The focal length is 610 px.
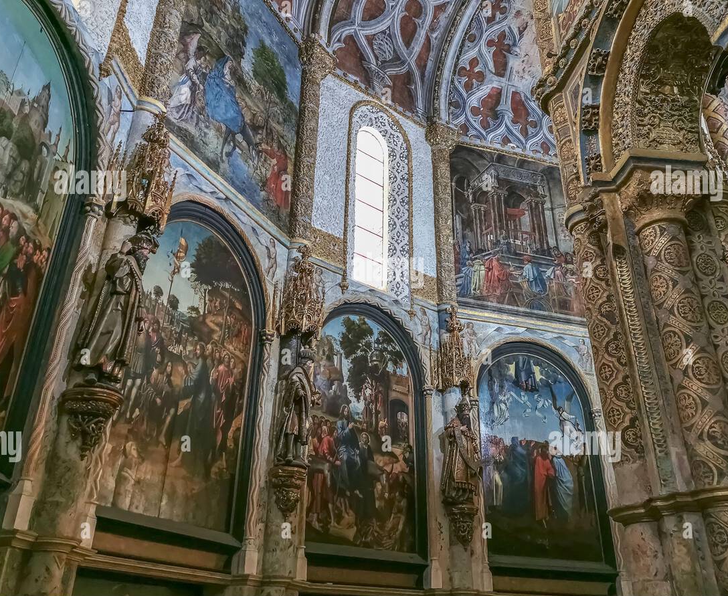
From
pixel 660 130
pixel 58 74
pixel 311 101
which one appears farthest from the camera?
pixel 311 101

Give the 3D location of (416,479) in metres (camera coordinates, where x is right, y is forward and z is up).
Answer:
(1.17, 13.40, -4.02)

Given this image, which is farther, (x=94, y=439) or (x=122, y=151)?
(x=122, y=151)

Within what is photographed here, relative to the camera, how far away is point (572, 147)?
23.8 ft

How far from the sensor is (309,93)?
15.3 metres

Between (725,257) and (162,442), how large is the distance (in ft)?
25.8

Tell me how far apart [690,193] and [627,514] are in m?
3.09

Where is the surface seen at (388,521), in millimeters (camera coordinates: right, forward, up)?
(515, 12662, -4671)

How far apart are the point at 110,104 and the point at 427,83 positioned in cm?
1255

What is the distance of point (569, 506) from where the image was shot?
48.4 ft

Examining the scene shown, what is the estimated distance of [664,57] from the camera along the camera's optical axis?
20.9 ft

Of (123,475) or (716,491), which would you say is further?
(123,475)

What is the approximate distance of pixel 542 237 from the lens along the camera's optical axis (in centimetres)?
1822

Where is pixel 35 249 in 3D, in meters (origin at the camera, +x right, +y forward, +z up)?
(-3.83, 7.26, 0.56)

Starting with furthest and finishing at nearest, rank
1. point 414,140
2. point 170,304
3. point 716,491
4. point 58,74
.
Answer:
point 414,140 > point 170,304 > point 58,74 > point 716,491

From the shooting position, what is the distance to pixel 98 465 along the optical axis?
7.82 metres

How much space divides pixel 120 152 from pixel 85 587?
588 cm

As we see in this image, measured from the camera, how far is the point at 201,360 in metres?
10.3

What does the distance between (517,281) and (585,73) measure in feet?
35.1

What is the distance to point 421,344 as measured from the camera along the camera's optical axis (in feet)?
49.0

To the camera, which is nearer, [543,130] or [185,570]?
[185,570]

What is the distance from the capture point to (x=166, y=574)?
8.81 meters

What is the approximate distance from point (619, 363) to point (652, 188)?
1750 mm
